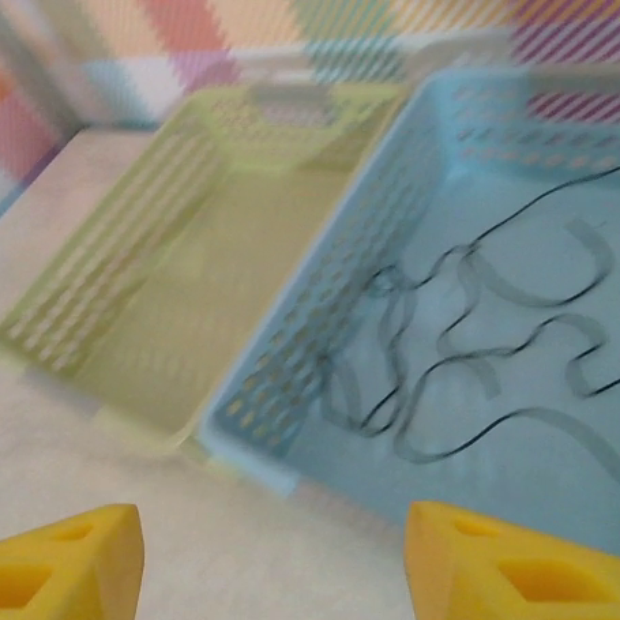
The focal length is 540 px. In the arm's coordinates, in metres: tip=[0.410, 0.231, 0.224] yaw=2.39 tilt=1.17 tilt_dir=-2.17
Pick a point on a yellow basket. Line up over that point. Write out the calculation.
Yellow basket: at (141, 314)
Going straight down, the gripper lands: below the picture
Gap right in the picture: about -0.188 m
Gap up in the picture: about 0.267 m
Picture right, in the arm's axes = (cos(yaw), sin(yaw)) = (cos(2.39), sin(2.39)) = (-0.731, 0.683)
Picture up, in the arm's axes = (-sin(yaw), cos(yaw)) = (-0.683, -0.731)
Move = gap right * picture right + gap up * picture up = -0.188 * (-0.731, 0.683) + 0.267 * (-0.683, -0.731) = (-0.045, -0.324) m
Goal = tip + move = (0.410, 0.231) + (-0.045, -0.324) = (0.365, -0.093) m
Distance to move = sqrt((-0.045)^2 + (-0.324)^2) = 0.327 m
Already lined up (within 0.02 m)? 0.327 >= 0.02, so no
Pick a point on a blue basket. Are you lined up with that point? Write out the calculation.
Blue basket: at (480, 142)
Going straight down, the gripper lands: below the picture
Gap right in the picture: about 0.102 m
Gap up in the picture: about 0.304 m
Picture right, in the arm's axes = (cos(yaw), sin(yaw)) = (cos(2.39), sin(2.39)) = (-0.731, 0.683)
Picture up, in the arm's axes = (-sin(yaw), cos(yaw)) = (-0.683, -0.731)
Move = gap right * picture right + gap up * picture up = 0.102 * (-0.731, 0.683) + 0.304 * (-0.683, -0.731) = (-0.282, -0.153) m
Goal = tip + move = (0.410, 0.231) + (-0.282, -0.153) = (0.128, 0.078) m
Distance to move = sqrt((-0.282)^2 + (-0.153)^2) = 0.321 m
Lined up (within 0.02 m)? 0.321 >= 0.02, so no
